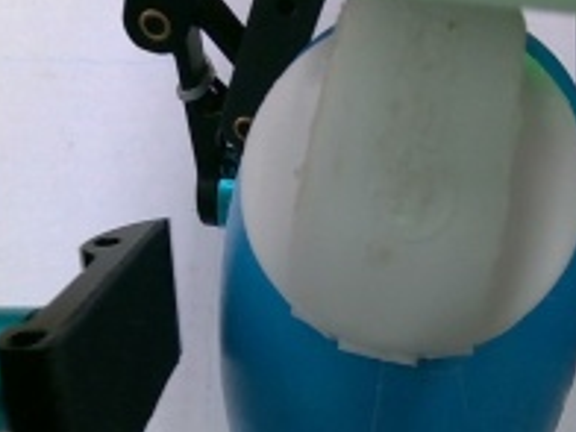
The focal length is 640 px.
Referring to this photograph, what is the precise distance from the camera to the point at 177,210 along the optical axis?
1.068 ft

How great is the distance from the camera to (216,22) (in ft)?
0.443

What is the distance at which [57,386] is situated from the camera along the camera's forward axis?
7.3 centimetres

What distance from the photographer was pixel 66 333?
2.94 inches

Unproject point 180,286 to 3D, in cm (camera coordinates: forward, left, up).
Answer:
(32.0, 5.2, -3.5)

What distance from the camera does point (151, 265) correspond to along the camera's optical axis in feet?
0.339

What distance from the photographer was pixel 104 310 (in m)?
0.084

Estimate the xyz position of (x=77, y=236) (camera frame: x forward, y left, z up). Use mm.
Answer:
(332, 104, -11)

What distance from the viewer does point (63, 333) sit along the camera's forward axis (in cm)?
7.5

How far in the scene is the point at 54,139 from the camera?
341mm

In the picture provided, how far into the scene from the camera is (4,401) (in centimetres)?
7.4
